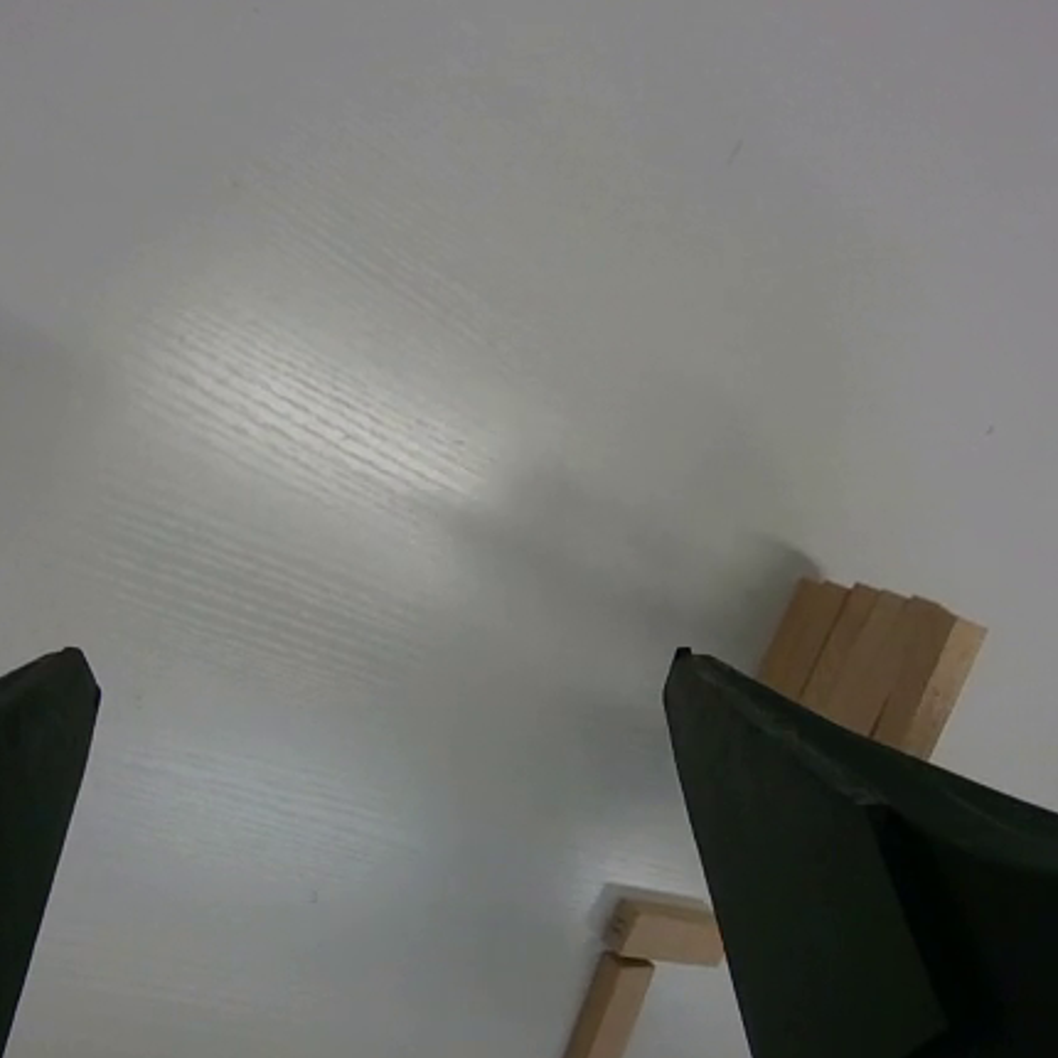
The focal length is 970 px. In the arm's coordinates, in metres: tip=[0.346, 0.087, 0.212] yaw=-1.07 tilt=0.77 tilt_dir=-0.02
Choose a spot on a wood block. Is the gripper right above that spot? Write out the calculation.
Wood block: pixel (618, 985)
Where the gripper would land: (138, 485)
Error right in the image ≈ 0.219 m
Error up in the image ≈ -0.273 m
Image right, in the arm's axes = (cos(yaw), sin(yaw)) = (cos(-1.07), sin(-1.07)) = (0.480, -0.877)
Image up, in the arm's axes = (-sin(yaw), cos(yaw)) = (0.877, 0.480)
Move = error right · image right + error up · image up = 0.219 · (0.480, -0.877) + (-0.273) · (0.877, 0.480) = (-0.134, -0.323) m
Goal = tip + move = (0.346, 0.087) + (-0.134, -0.323) = (0.212, -0.236) m
Length of the move = √((-0.134)² + (-0.323)²) = 0.350 m
Lined up (within 0.02 m)? 0.350 ≥ 0.02, so no
